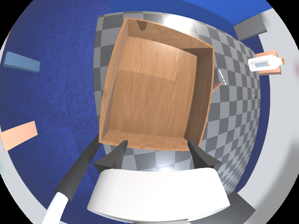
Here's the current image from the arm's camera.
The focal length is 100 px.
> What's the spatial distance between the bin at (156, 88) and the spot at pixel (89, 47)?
43.7in.
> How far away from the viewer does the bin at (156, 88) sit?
9.0in.
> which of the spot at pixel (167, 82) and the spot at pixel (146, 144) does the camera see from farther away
The spot at pixel (167, 82).
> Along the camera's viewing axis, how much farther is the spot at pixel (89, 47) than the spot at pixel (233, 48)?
21.7in.
